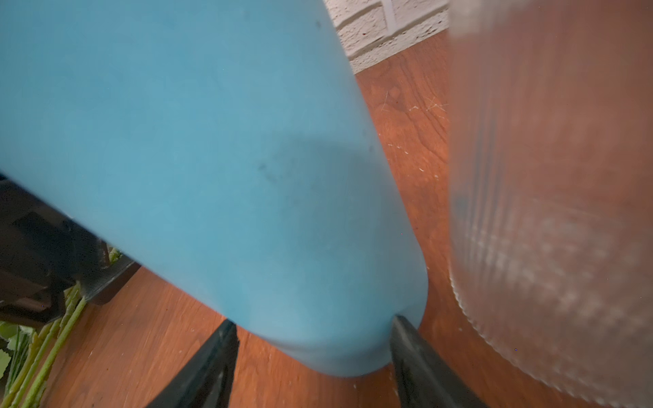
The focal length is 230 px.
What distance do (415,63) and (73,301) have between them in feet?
1.735

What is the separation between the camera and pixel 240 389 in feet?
0.488

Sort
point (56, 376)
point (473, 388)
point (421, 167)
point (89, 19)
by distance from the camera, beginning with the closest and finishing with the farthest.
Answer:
point (89, 19)
point (473, 388)
point (421, 167)
point (56, 376)

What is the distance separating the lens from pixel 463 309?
117 millimetres

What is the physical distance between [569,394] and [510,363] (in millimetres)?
17

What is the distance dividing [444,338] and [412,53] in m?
0.341

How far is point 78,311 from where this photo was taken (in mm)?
285

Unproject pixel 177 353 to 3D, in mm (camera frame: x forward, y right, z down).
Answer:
(192, -113, 121)

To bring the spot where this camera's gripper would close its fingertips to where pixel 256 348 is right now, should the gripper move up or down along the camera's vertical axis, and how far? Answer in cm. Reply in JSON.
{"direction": "down", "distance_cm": 4.8}

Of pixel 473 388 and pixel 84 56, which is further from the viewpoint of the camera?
pixel 473 388

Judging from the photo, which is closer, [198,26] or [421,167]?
[198,26]

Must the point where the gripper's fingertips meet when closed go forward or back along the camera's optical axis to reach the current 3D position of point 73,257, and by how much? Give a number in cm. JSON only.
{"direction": "forward", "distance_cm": 6.6}

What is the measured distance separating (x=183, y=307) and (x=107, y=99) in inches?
9.21

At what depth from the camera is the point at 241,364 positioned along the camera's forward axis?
0.159 m

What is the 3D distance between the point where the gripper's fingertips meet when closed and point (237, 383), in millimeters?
99

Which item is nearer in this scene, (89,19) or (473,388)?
(89,19)

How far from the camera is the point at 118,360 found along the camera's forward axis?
0.221 m

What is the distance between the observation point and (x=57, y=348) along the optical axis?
25.8 centimetres

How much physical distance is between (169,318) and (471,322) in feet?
0.820

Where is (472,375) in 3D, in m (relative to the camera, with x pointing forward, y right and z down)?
(0.102, 0.072, 0.074)

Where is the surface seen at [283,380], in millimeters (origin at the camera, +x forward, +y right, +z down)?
(140, -18, 103)

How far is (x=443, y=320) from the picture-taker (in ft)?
0.391

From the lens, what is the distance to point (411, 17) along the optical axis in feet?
1.130

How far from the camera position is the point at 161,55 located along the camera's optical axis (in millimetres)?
40

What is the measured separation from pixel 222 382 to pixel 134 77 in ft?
0.286

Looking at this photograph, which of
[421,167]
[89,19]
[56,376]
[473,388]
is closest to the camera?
[89,19]

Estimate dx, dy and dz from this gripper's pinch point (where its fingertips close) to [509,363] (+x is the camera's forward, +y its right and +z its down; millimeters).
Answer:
(5, 86, 16)
